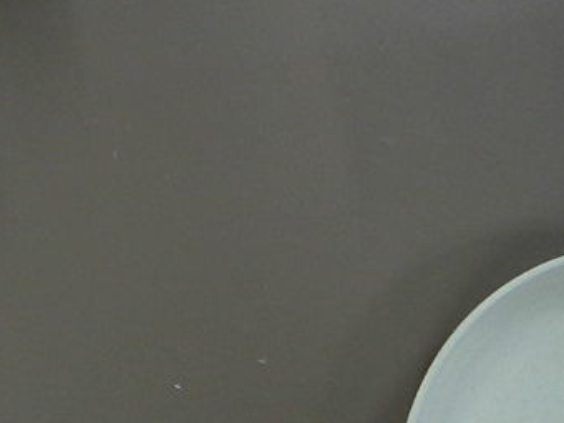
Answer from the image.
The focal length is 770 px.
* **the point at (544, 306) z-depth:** 13.0 inches.
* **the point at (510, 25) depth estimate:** 14.1 inches.
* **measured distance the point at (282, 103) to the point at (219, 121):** 1.1 inches.
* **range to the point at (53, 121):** 12.5 inches.
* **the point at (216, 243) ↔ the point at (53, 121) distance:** 3.3 inches.
